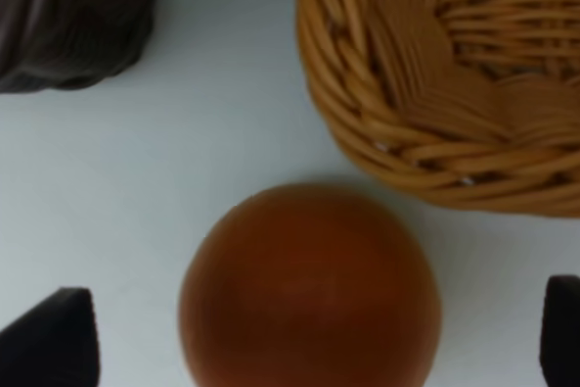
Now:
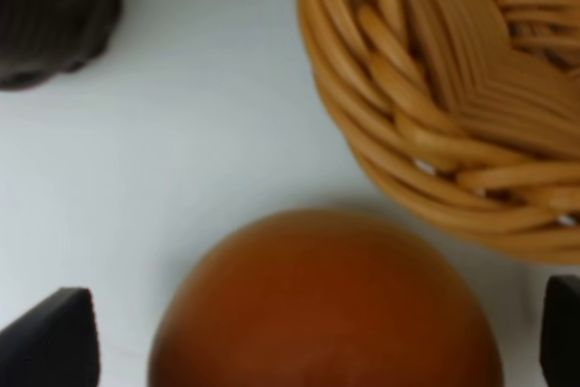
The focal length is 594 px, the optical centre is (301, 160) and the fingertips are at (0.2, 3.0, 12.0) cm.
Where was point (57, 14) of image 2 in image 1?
[113, 31]
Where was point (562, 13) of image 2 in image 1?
[494, 35]
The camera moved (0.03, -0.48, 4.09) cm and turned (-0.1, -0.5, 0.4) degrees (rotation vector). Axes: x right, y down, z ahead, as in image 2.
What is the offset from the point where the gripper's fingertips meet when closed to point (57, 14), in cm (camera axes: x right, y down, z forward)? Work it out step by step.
Match in image 1: (113, 31)
Lens distortion: small
Without the rotation = (113, 31) rotated by (0.1, 0.5, -0.4) degrees = (118, 32)
Disparity in x = 118 − 57 = 61 px
Pixels from centre = 118 − 301 = -183 px
Depth = (focal length × move right − pixels from centre × move ahead) ÷ disparity = (594 × 0.03 − (-183) × 4.09) ÷ 61 = (17.82 − (-748.47)) ÷ 61 = 766.29 ÷ 61 = 12.6 cm
Right of the camera = (x − centre x) × depth ÷ focal length = (57 − 301) × 12.6 ÷ 594 = -5.2 cm
Down from the camera = (y − centre y) × depth ÷ focal length = (14 − 160) × 12.6 ÷ 594 = -3.1 cm
From the fingertips = (right, down, depth) − fingertips = (-5.2, -3.1, 12.6) − (0.2, 3.0, 12.0) = (-5.4, -6.1, 0.6) cm
Would the fingertips close on that exact spot? no
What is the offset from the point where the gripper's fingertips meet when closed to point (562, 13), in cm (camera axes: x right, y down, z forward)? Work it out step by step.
Match in image 1: (494, 35)
Lens distortion: small
Without the rotation = (494, 35) rotated by (0.1, 0.5, -0.4) degrees = (499, 32)
Disparity in x = 499 − 562 = -63 px
Pixels from centre = 499 − 301 = 198 px
Depth = (focal length × move right − pixels from centre × move ahead) ÷ disparity = (594 × 0.03 − 198 × 4.09) ÷ (-63) = (17.82 − 809.82) ÷ (-63) = -792 ÷ (-63) = 12.6 cm
Right of the camera = (x − centre x) × depth ÷ focal length = (562 − 301) × 12.6 ÷ 594 = 5.5 cm
Down from the camera = (y − centre y) × depth ÷ focal length = (13 − 160) × 12.6 ÷ 594 = -3.1 cm
From the fingertips = (right, down, depth) − fingertips = (5.5, -3.1, 12.6) − (0.2, 3.0, 12.0) = (5.3, -6.1, 0.6) cm
Would the fingertips close on that exact spot? no
